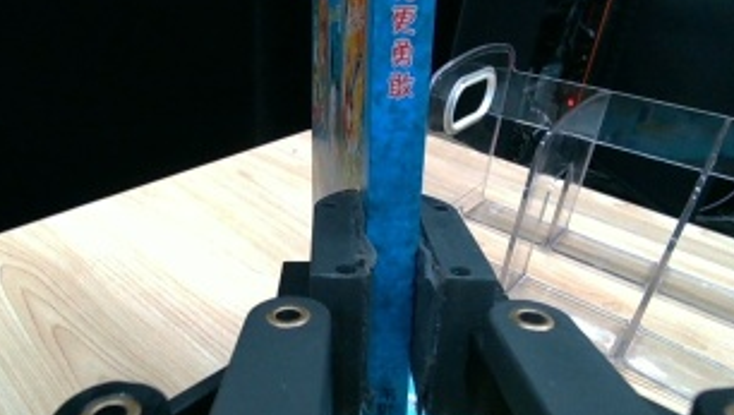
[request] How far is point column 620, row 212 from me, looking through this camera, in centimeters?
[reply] Roughly 50.0 centimeters
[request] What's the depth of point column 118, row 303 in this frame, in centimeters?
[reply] Roughly 33.4 centimeters
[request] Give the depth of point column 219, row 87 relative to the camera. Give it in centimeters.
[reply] Roughly 126.3 centimeters
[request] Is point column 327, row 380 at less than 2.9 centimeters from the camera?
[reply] No
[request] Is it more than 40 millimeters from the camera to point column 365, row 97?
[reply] Yes
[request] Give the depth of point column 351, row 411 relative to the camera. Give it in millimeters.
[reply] Roughly 81 millimeters
